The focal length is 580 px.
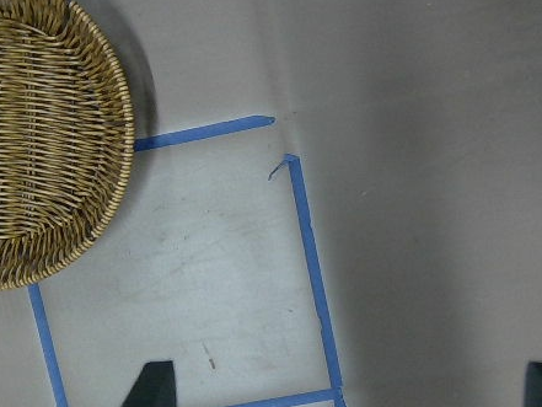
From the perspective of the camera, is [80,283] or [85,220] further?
[80,283]

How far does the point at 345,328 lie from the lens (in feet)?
1.576

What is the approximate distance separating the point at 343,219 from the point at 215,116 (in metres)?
0.132

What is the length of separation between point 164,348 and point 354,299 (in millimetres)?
167

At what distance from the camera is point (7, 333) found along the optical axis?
1.653ft

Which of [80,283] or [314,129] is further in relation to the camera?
[80,283]

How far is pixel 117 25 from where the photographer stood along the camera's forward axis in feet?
1.491

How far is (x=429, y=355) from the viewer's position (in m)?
0.479

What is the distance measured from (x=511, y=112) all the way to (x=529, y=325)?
0.581 feet

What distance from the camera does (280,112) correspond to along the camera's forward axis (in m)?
0.456

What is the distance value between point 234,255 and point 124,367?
0.451 ft

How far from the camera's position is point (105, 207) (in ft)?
1.468

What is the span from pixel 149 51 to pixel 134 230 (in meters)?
0.146

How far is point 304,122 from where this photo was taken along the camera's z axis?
456mm

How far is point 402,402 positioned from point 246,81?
29.8 centimetres

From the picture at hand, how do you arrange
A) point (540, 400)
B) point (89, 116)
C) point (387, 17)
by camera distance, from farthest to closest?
point (89, 116) → point (387, 17) → point (540, 400)

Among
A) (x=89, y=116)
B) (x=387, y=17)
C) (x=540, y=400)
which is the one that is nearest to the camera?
(x=540, y=400)

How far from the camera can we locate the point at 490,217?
0.457 metres

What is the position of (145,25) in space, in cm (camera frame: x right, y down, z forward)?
(-9.8, -14.0, 45.2)

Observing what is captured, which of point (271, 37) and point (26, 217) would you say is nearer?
point (271, 37)

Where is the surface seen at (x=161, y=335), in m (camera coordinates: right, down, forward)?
(-0.092, 0.111, 0.494)

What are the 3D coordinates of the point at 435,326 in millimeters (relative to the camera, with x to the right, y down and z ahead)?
(137, 102, 475)

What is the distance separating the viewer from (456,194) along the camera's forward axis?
1.495ft
